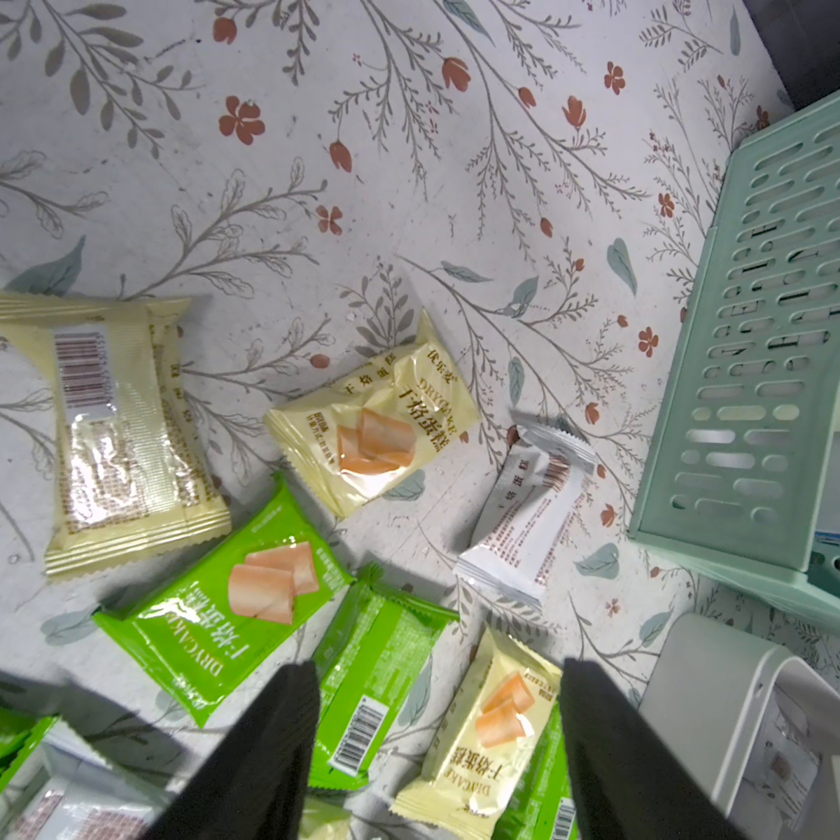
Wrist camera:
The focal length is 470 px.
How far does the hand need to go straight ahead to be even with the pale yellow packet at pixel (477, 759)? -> Still 2.4 in.
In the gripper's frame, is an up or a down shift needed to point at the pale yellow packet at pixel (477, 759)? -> It's down in the gripper's frame.
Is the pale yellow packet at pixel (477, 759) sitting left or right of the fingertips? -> Looks like right.
